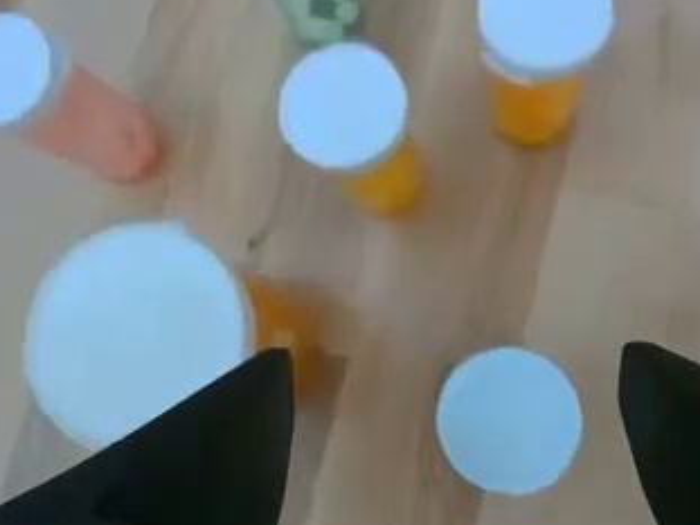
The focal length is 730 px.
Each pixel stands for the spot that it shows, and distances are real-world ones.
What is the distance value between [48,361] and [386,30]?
130 mm

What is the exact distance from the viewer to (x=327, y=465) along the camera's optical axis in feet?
0.651

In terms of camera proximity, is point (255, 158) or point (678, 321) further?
point (255, 158)

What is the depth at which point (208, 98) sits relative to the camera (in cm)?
21.9

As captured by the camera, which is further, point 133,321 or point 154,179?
point 154,179

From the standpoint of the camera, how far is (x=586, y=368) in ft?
0.620

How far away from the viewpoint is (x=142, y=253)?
14.5 centimetres

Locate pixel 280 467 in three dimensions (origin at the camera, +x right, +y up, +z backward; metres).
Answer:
(-0.009, -0.027, -0.098)

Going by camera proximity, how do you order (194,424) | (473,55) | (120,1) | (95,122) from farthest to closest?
(120,1)
(473,55)
(95,122)
(194,424)

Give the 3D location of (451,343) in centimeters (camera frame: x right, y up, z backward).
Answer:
(2.7, -2.2, -19.6)

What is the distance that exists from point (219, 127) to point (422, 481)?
116 millimetres

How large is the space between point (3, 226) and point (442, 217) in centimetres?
13.3

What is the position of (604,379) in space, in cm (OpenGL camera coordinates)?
(6.7, -3.1, -18.8)

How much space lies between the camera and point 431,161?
204mm

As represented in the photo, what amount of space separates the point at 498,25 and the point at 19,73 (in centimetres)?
10.3

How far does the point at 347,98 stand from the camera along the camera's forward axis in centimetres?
14.6

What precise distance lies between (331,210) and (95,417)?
90 mm

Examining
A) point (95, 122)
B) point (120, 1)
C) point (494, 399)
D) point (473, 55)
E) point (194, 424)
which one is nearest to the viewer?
point (194, 424)

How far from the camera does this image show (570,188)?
196mm

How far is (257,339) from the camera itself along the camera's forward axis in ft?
0.476

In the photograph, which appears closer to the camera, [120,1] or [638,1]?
[638,1]

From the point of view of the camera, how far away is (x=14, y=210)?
0.226 metres

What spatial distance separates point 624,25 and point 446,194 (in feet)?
0.225
